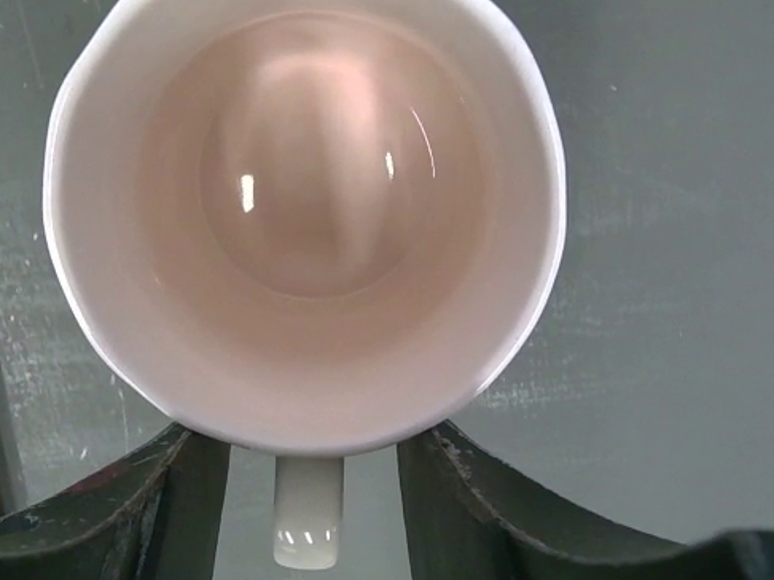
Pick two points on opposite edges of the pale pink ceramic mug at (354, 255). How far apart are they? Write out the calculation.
True size: about 8.7 cm
Edges: (98, 32), (494, 377)
Size in pixels = sqrt((494 - 98)^2 + (377 - 32)^2) = 525 px
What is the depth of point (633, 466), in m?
0.215
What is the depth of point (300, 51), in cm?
15.1
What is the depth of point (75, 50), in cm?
17.9
